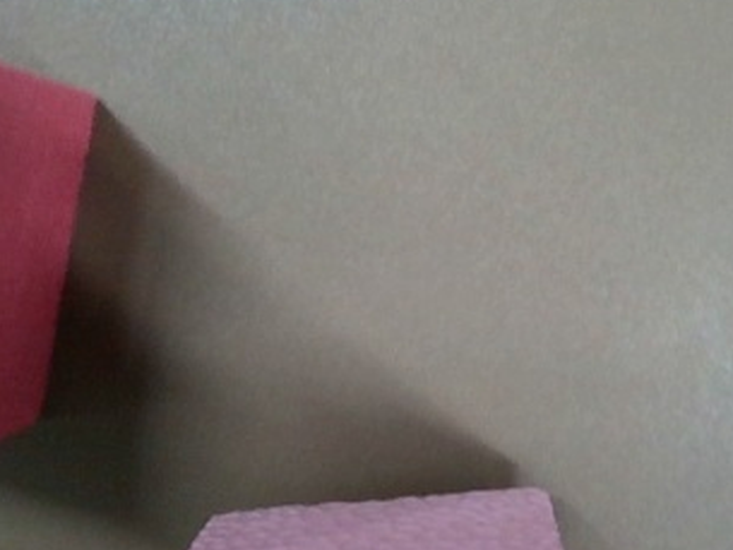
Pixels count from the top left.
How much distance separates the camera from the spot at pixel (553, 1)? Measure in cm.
About 16.2 cm from the camera.

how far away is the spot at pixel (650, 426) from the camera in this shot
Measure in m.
Approximately 0.166 m.

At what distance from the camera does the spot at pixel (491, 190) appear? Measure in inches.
It's roughly 6.5 in from the lens.

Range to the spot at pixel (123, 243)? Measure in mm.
Close to 171 mm.

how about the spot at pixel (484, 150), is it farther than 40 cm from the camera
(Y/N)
N

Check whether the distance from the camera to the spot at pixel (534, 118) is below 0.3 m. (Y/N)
Y

